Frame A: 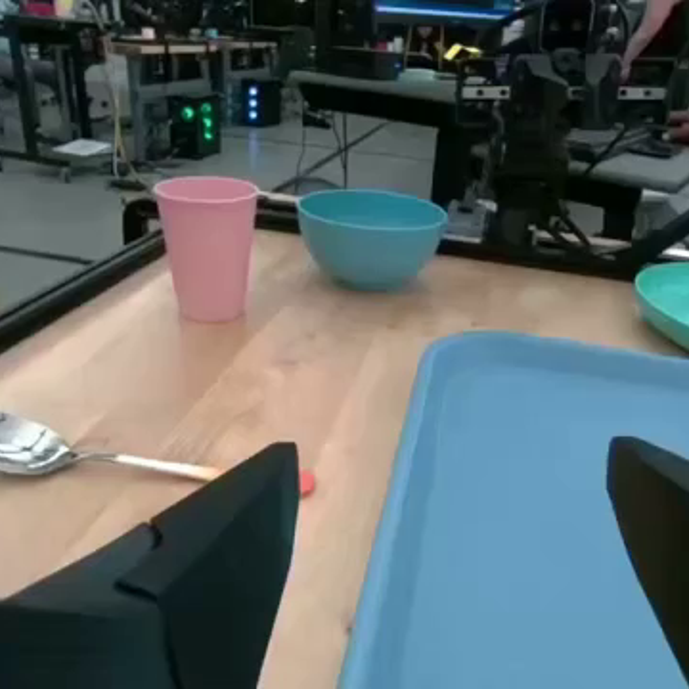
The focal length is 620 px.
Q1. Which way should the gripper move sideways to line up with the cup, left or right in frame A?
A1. left

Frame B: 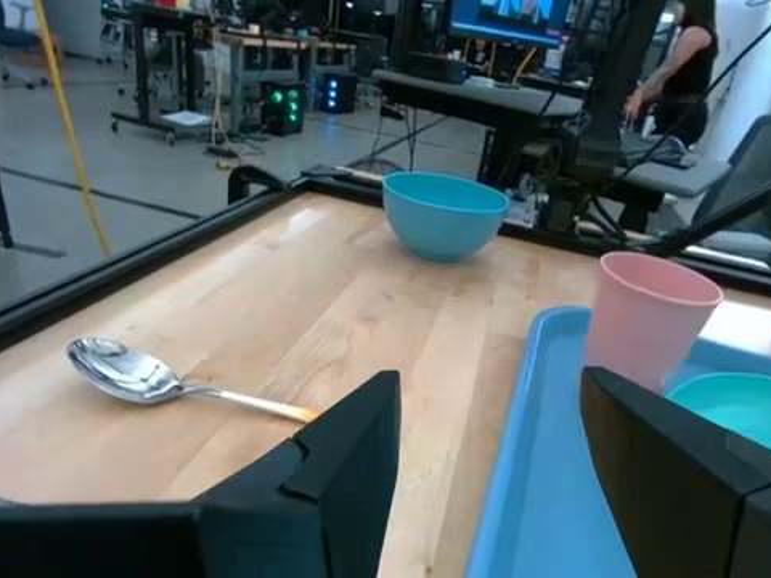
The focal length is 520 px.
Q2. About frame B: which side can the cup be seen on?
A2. right

